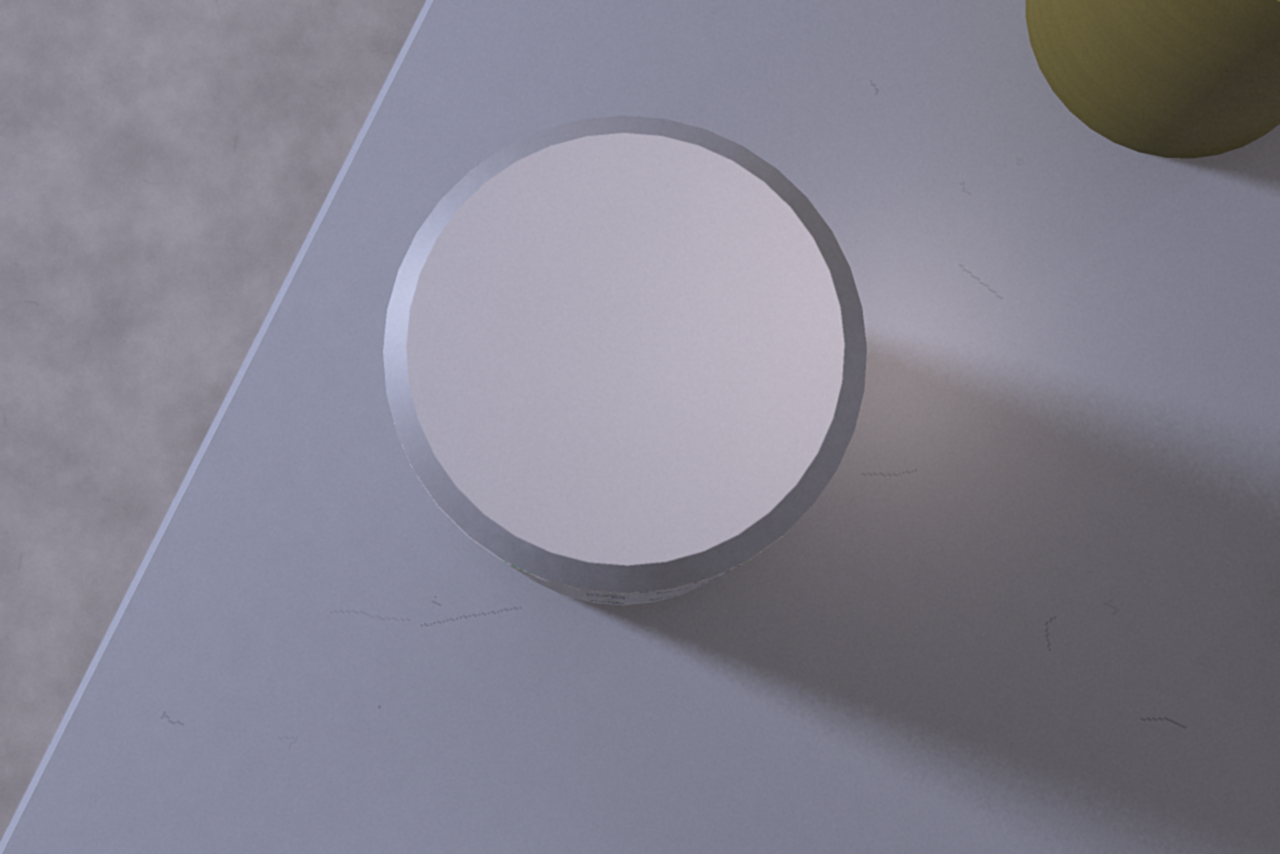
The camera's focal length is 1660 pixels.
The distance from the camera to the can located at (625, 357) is 25.0 cm.
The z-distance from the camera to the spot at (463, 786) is 35.0 cm.
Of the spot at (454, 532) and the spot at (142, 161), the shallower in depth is the spot at (454, 532).
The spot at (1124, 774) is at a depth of 35.2 cm.
